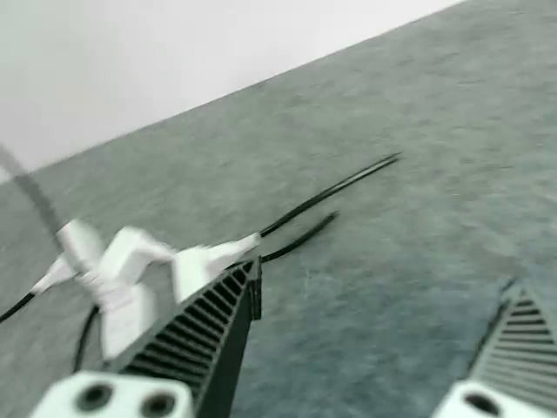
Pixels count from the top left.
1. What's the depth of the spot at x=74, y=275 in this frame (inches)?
12 inches.
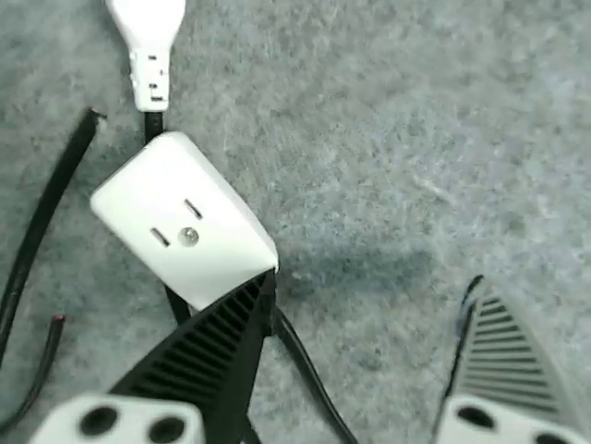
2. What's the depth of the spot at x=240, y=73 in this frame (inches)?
5 inches.
